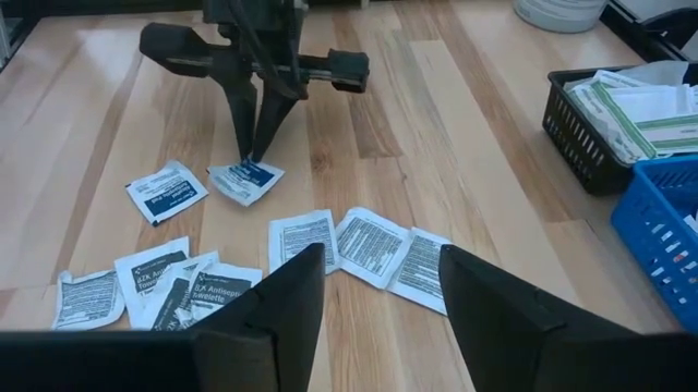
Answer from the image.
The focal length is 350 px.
To push the black slatted plastic bin at pixel [604, 174] off the farther of the photo's left and right edges, which side of it do I poke, right or left?
A: left
B: right
B
To find the black slatted plastic bin at pixel [604, 174] in a copy of this photo flipped top-to-bottom, should you look on the left or right?
A: right
B: left
A
If the robot turns its camera a little to the right, does the blue-marked packet at pixel [166, 192] move toward the middle of the view?
A: no
B: yes
A
